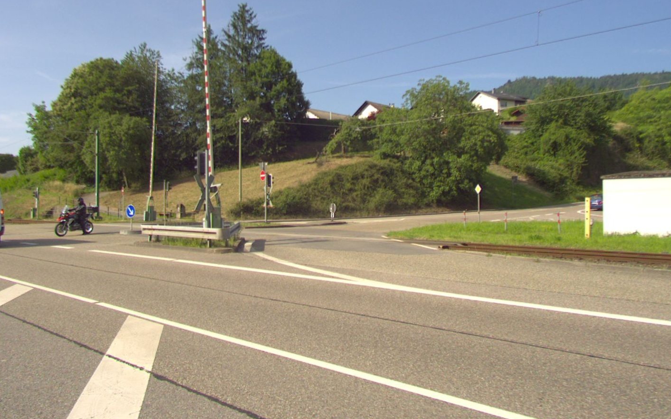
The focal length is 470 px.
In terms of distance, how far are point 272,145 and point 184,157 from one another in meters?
11.9

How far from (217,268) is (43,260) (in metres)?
5.46

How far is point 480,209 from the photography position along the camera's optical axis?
56326mm

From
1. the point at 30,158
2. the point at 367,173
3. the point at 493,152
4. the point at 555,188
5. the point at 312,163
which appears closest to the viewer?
the point at 367,173

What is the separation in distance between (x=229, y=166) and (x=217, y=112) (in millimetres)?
6824

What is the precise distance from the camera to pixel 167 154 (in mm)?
58134

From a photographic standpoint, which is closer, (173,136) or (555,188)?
(173,136)

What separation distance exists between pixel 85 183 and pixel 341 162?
117 feet

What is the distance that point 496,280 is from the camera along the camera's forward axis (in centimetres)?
862

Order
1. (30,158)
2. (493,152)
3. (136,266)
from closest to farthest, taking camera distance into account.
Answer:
(136,266)
(493,152)
(30,158)

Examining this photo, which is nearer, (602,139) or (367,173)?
(367,173)

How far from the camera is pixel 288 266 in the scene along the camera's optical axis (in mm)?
10331

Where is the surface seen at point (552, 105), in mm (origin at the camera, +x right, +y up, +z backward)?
(32876, 15519, -75595)

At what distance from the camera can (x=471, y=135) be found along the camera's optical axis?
52.3 meters

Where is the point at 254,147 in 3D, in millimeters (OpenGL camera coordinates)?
(-10338, 7638, -59778)

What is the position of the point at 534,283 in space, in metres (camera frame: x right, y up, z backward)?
(3.36, -1.22, -8.49)

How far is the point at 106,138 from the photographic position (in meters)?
49.0

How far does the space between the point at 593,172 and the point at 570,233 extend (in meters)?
65.8

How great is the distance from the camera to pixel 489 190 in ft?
207

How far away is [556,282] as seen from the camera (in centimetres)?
851

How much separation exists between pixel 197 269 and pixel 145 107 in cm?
5643

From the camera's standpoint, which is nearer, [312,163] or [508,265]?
[508,265]

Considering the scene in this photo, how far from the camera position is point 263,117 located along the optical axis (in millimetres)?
57361
